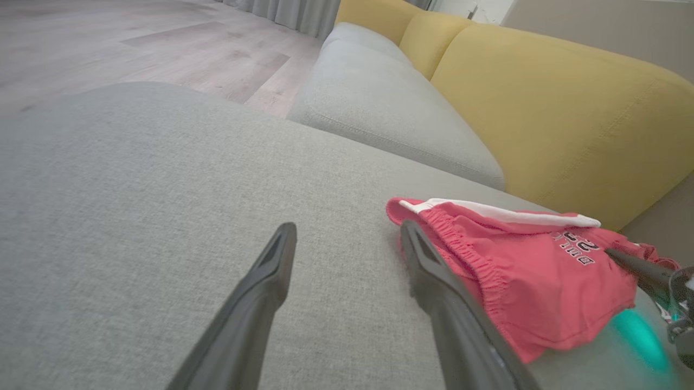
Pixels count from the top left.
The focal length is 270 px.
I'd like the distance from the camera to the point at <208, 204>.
Looks like 8.2 inches.
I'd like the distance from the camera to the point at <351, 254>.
Looks like 8.5 inches.
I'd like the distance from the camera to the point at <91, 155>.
Looks like 8.4 inches.
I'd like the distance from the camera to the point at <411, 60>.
Looks like 73.3 inches.
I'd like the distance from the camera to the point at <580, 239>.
Looks like 10.4 inches.
